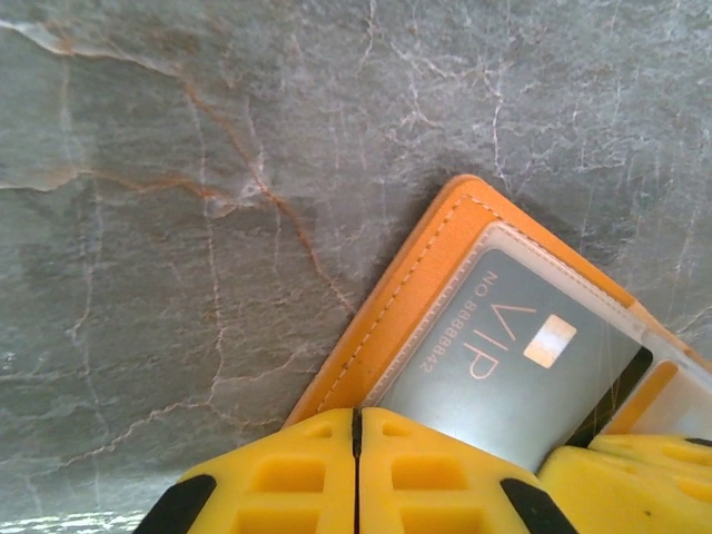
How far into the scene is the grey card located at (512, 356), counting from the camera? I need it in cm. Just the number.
9.5
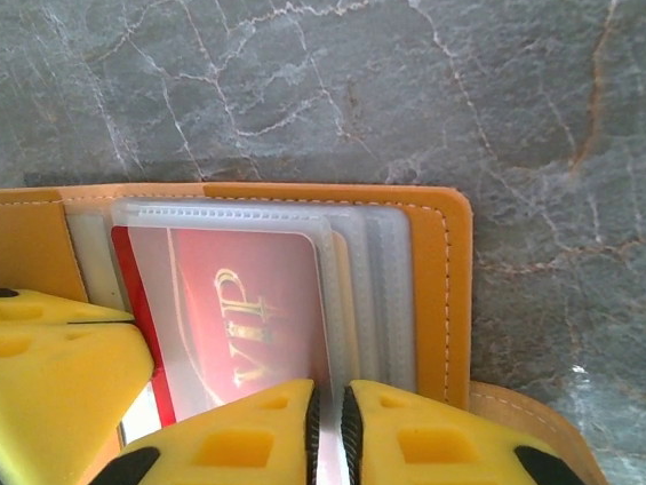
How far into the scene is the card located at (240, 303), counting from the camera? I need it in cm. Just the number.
9.7
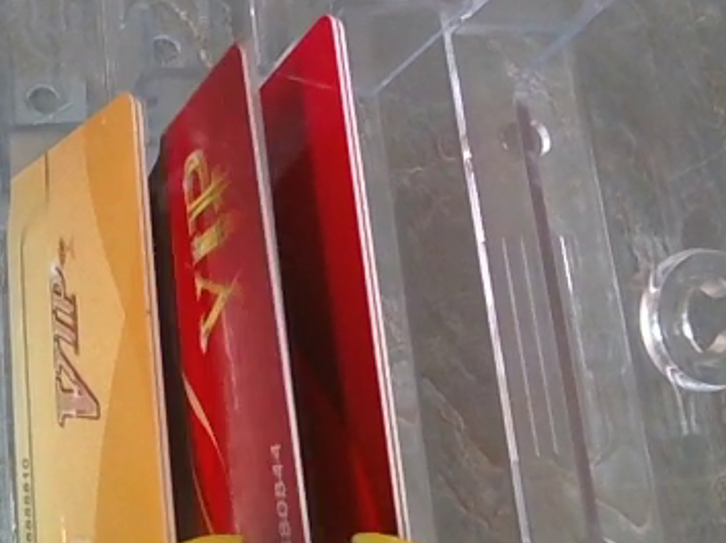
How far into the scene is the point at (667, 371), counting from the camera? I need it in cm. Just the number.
20.3
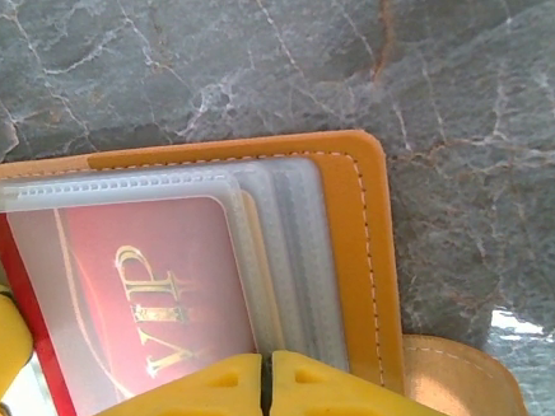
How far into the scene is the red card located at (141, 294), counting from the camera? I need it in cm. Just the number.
9.8
